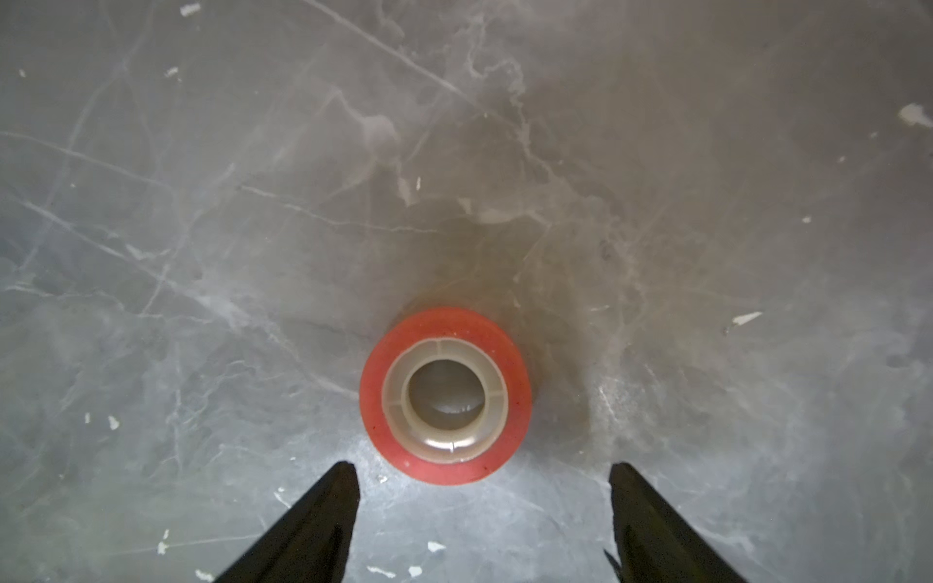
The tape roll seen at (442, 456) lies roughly 1.8 cm from the fingertips.
